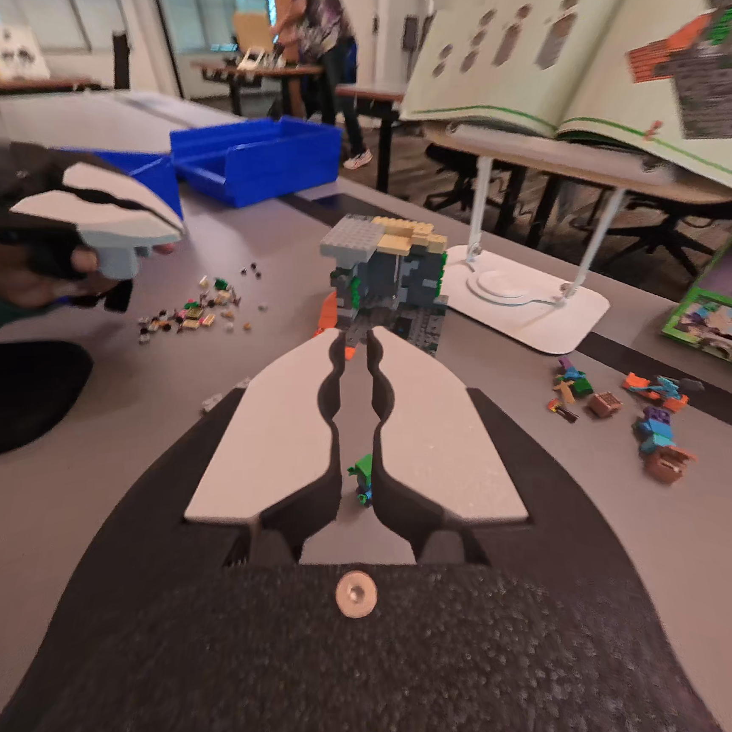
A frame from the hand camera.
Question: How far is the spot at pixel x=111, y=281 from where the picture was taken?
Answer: About 27.9 cm.

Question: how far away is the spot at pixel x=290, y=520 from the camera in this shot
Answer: About 6.8 cm.

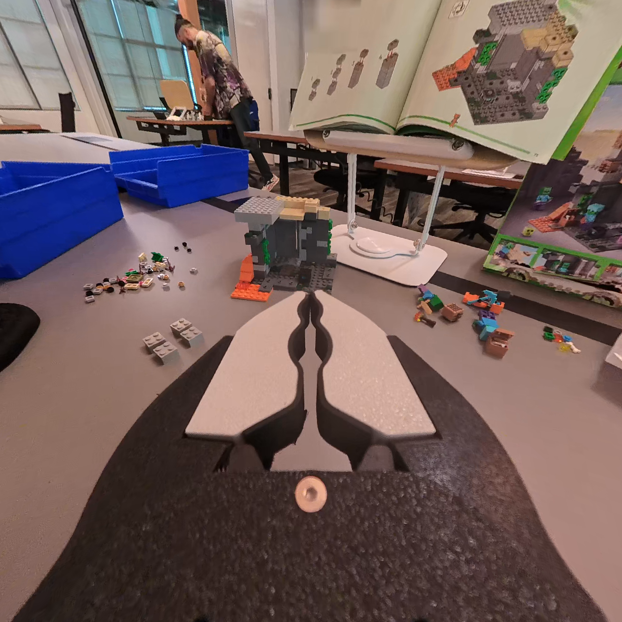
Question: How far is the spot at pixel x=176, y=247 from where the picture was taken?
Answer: About 45.1 cm.

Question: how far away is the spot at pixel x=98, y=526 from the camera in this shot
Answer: About 4.9 cm.

